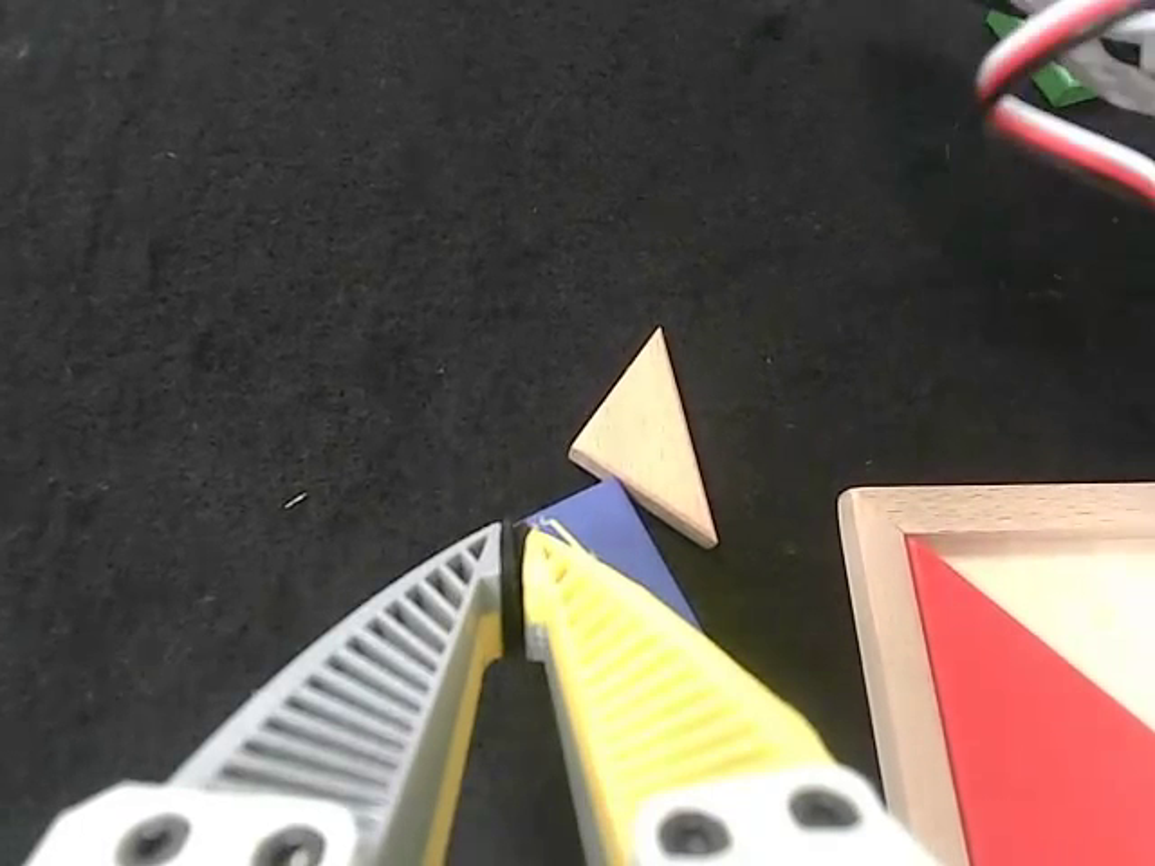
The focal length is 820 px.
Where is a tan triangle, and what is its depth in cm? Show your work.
Pixel: (636, 442)
Edges: (581, 465), (689, 436)
Size in the image = sqrt((689 - 581)^2 + (465 - 436)^2) = 112 px
Actual size: about 2.3 cm
Distance from the camera = focal length * actual size / size in the image = 820 * 2.3 / 112 = 16.8 cm
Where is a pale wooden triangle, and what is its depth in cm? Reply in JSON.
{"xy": [1080, 594], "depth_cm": 17.0}
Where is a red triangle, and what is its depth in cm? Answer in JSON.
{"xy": [1053, 765], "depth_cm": 15.0}
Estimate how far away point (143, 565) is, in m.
0.159
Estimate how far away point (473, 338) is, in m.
0.184
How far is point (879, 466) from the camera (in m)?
0.179
